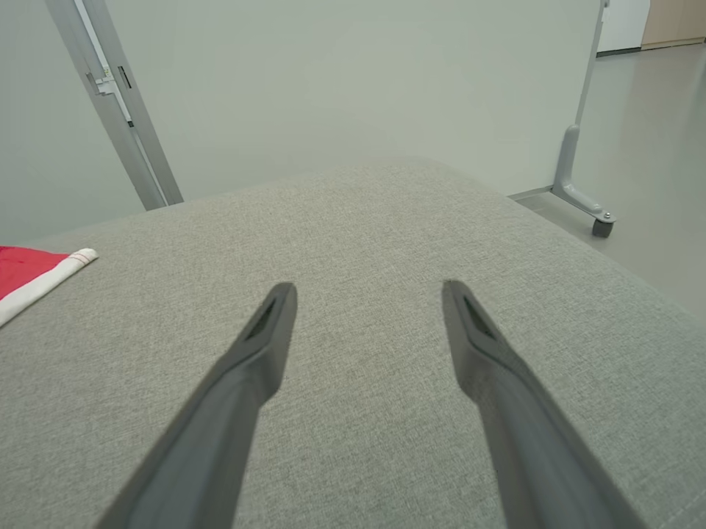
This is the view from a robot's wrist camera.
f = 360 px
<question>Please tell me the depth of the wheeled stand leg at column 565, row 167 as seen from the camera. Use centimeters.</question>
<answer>98.1 cm</answer>
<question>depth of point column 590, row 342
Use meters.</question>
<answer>0.225 m</answer>
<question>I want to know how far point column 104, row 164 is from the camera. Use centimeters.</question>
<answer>65.2 cm</answer>
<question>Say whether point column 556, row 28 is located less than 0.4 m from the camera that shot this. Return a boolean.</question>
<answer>False</answer>
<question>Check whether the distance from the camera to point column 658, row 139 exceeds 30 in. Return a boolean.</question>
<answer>True</answer>
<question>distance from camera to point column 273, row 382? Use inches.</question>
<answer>3.4 in</answer>
